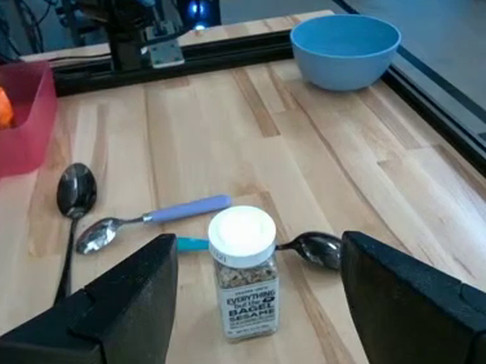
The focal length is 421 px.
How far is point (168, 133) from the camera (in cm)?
56.0
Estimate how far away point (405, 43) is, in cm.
268.5
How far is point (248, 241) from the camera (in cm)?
26.9
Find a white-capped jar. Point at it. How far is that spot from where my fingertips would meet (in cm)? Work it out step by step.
Where the fingertips would meet: at (269, 254), depth ≈ 10.9 cm
White-capped jar: at (244, 271), depth ≈ 27.5 cm
Forward = object depth - fingertip depth = 27.5 - 10.9 = 16.6 cm
Right of the fingertips ≈ 0.0 cm
Down from the fingertips ≈ 3.9 cm
Distance = √(forward² + right² + down²) = √(16.6² + 0.0² + 3.9²) = 17.1 cm
